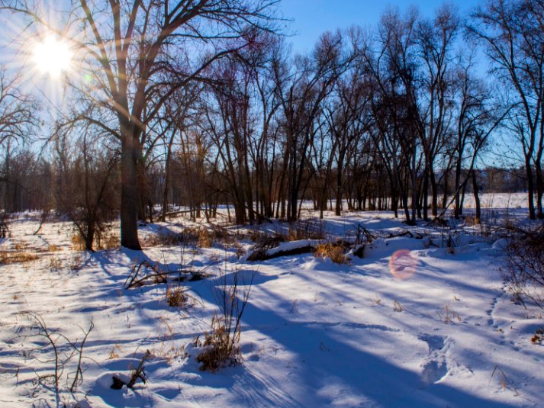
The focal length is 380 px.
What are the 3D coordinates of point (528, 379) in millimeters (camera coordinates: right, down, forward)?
(1770, 1210, 2496)

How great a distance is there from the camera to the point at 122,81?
415 inches

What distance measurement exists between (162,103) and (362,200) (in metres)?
30.6

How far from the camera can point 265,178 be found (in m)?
35.1

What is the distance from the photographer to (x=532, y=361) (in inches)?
107

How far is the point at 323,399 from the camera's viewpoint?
2477 millimetres

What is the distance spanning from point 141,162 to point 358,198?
22.6 m

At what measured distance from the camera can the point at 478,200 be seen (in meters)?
18.0

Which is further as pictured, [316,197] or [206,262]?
[316,197]

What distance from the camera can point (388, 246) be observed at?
7.70 meters

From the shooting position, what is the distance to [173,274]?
6.57 m

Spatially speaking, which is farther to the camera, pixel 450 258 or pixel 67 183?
pixel 67 183

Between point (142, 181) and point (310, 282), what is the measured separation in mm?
14947

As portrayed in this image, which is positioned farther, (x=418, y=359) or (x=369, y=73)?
(x=369, y=73)

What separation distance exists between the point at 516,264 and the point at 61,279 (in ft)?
23.7

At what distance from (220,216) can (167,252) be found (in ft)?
63.3

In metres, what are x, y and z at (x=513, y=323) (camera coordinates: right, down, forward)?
(2.32, 1.15, 3.50)

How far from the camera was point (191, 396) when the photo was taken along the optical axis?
254cm

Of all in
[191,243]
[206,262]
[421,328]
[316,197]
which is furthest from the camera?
[316,197]

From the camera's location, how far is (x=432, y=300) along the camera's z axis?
14.6 ft

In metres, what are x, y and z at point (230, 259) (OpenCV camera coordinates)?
(-0.90, 1.24, 8.43)

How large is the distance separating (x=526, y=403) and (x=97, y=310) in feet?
14.4

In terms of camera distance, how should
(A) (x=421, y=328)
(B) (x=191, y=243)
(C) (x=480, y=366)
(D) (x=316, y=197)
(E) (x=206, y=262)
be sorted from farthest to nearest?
(D) (x=316, y=197) > (B) (x=191, y=243) > (E) (x=206, y=262) > (A) (x=421, y=328) > (C) (x=480, y=366)
